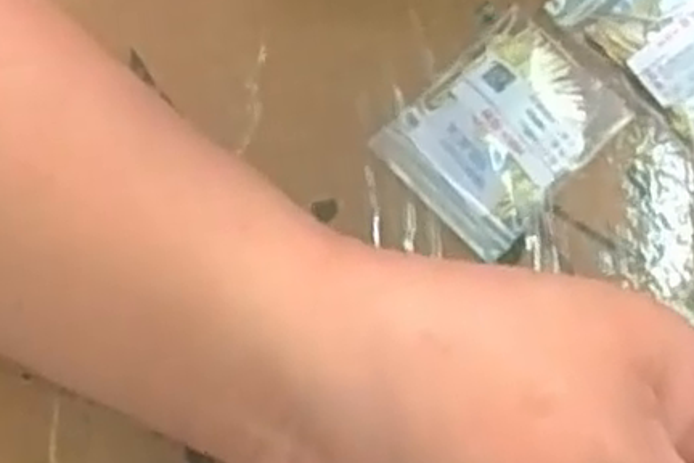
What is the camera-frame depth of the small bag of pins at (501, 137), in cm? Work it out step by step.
Edges: (589, 59), (438, 219)
True size across the line of sight ≈ 6.1 cm
Size in the image = √((589 - 438)² + (219 - 59)²) = 220 px
Focal length ≈ 1090 px
Depth = focal length · true size / size in the image = 1090 · 6.1 / 220 = 30.2 cm
